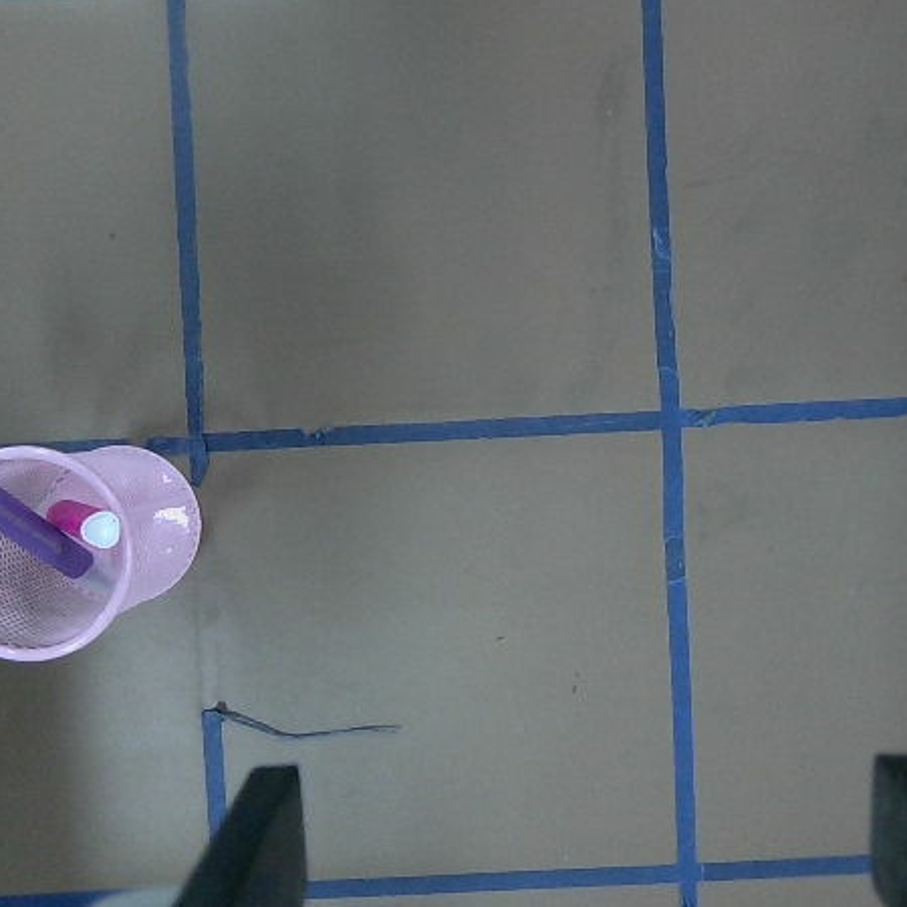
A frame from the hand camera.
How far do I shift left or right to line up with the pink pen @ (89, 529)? 18.5 cm to the left
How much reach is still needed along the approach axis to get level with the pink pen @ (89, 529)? roughly 22.4 cm
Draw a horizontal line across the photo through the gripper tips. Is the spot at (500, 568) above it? yes
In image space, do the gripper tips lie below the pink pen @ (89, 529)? yes
